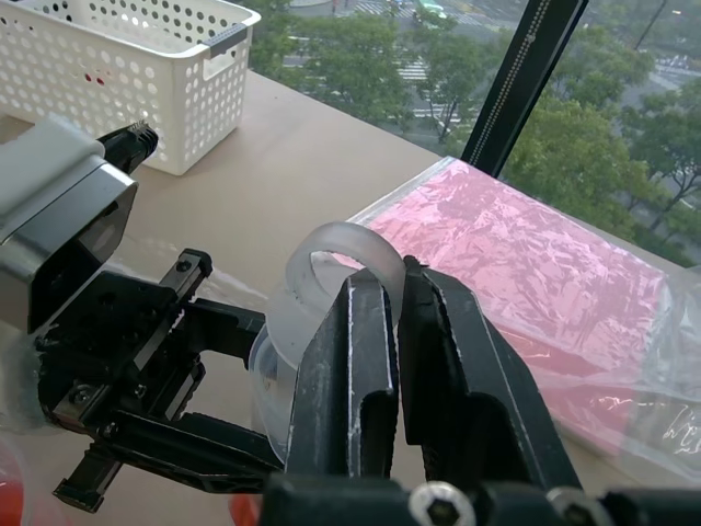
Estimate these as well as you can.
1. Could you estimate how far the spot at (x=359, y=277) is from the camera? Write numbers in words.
Nine centimetres
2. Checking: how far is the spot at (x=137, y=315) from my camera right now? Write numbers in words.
Fifteen centimetres
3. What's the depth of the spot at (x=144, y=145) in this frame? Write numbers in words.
Seventeen centimetres
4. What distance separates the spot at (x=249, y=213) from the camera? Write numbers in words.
Forty-five centimetres
